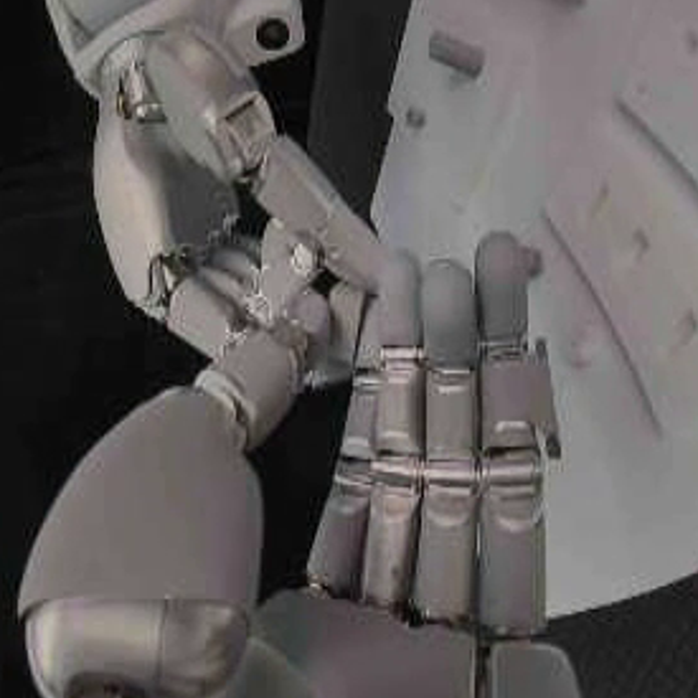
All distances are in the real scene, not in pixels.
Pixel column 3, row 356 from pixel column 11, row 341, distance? Around 46 millimetres.
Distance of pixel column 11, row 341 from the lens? Around 729 millimetres.
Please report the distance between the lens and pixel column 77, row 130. Around 1032 millimetres.
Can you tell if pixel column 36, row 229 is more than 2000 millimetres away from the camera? No.
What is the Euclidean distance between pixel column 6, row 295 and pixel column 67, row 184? Around 429 millimetres.
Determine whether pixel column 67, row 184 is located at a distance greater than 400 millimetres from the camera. Yes.
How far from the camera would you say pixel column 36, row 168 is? Around 1027 millimetres.
